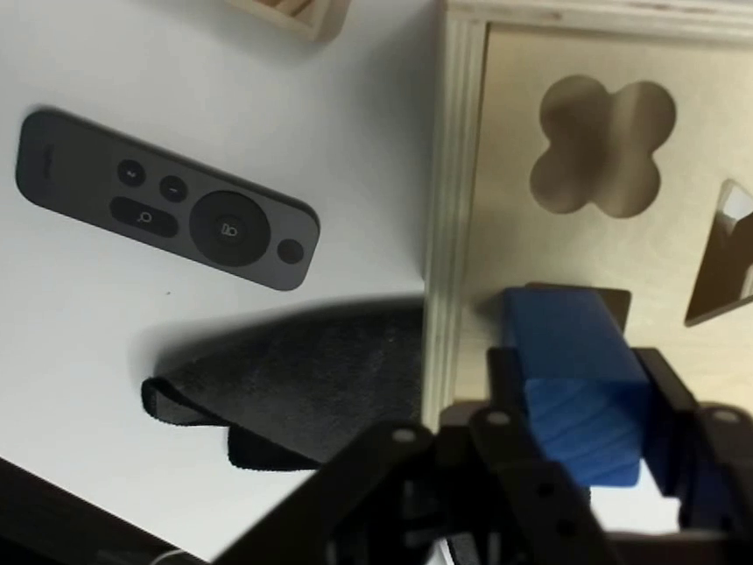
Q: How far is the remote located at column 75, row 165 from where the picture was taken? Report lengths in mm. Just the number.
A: 302
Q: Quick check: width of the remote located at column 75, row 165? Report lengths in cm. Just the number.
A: 4.8
